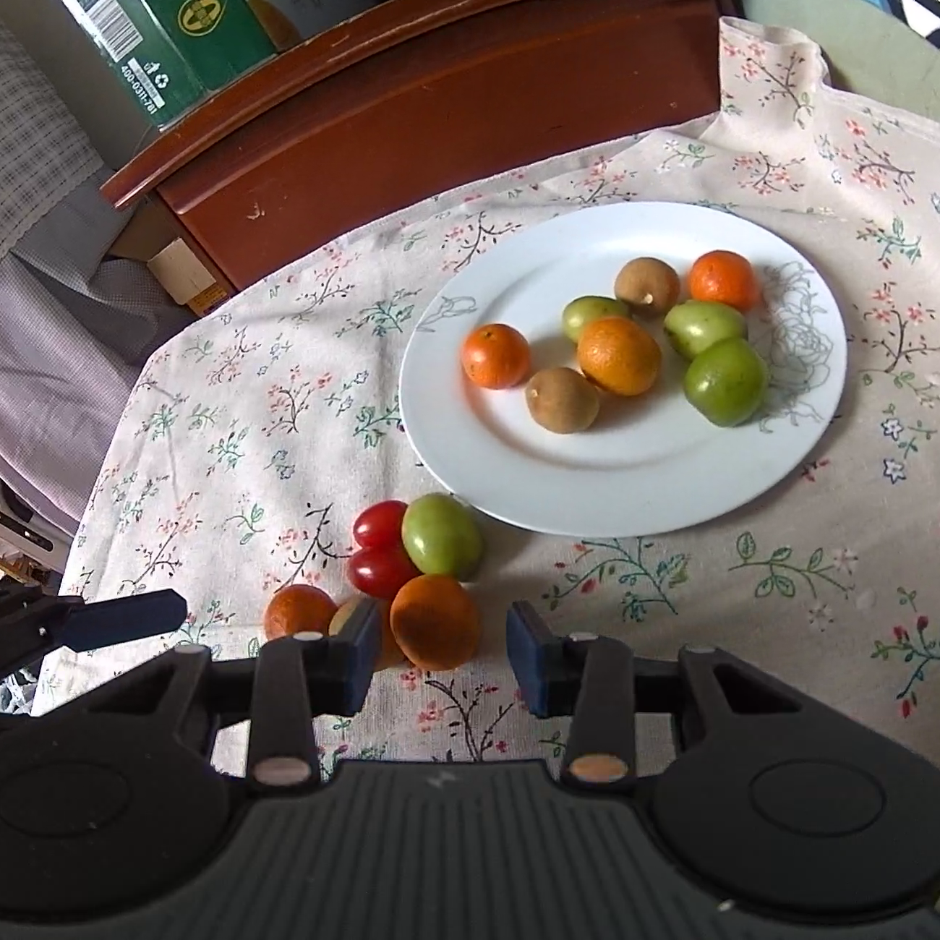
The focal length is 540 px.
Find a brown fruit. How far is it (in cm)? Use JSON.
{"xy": [561, 399], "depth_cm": 19.3}
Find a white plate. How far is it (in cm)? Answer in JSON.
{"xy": [649, 468], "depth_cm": 18.2}
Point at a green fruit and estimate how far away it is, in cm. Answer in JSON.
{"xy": [726, 379], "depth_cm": 16.4}
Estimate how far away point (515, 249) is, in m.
0.279
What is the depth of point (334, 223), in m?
0.368
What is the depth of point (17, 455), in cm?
54.0
